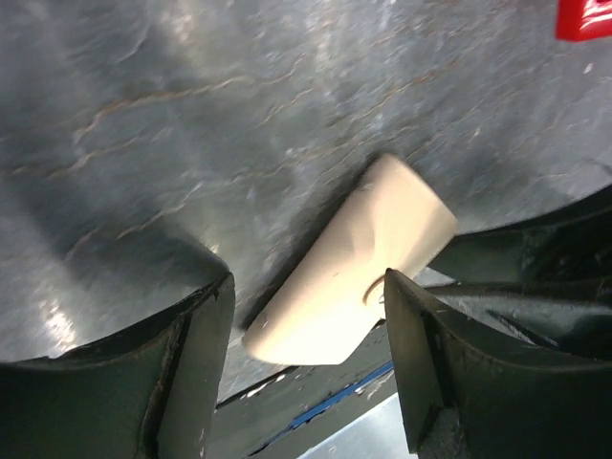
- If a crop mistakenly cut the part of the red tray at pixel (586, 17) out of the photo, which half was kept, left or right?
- left
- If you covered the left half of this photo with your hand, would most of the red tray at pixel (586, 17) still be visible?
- yes
